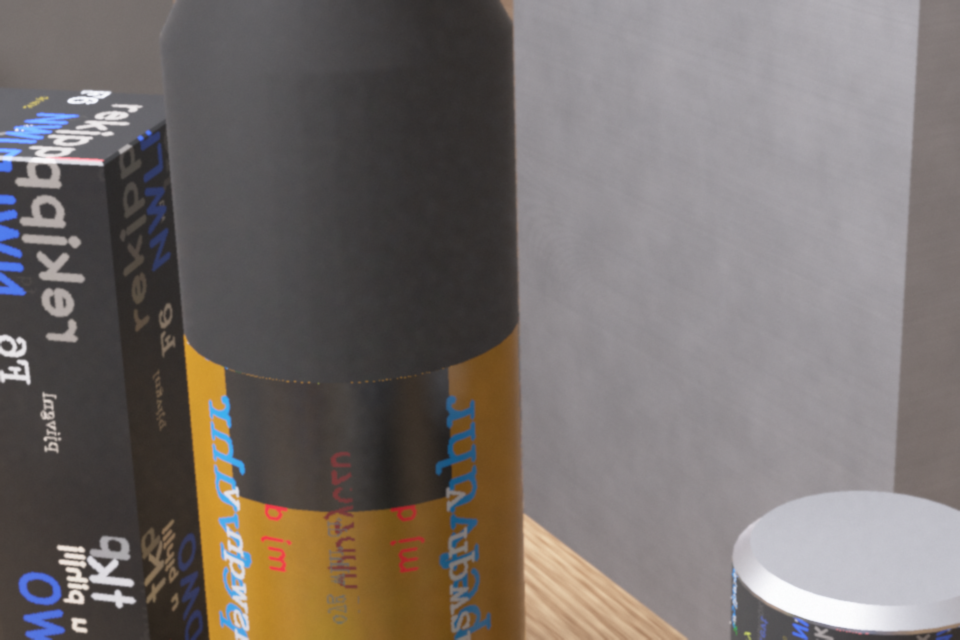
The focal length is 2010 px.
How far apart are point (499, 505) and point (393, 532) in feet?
0.110

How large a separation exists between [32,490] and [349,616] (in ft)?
0.366

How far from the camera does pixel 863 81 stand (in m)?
1.223

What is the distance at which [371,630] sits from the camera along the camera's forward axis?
0.514 m

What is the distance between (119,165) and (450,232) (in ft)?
0.338

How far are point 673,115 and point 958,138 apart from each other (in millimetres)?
257

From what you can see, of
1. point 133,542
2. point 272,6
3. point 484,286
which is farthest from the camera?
point 133,542

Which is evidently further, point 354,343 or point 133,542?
point 133,542

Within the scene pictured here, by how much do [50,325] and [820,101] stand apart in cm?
80.3

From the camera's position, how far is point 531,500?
173.0 cm

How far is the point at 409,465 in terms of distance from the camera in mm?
500

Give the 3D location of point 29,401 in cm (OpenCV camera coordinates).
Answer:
(-12.5, 2.3, 55.7)

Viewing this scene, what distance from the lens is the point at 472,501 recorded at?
0.514 m

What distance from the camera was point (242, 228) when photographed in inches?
18.93

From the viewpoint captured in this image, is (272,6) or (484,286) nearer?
(272,6)

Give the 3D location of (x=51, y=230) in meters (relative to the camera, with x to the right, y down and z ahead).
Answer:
(-0.114, -0.024, 0.535)

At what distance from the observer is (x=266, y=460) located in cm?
50.2

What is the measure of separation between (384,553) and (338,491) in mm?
21

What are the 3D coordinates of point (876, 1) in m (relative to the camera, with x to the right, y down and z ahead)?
(0.236, -0.190, 1.198)

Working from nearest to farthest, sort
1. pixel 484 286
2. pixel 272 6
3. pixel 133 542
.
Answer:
pixel 272 6 → pixel 484 286 → pixel 133 542

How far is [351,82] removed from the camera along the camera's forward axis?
0.462m

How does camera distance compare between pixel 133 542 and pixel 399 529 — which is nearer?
pixel 399 529

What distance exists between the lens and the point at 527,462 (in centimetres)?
172.3
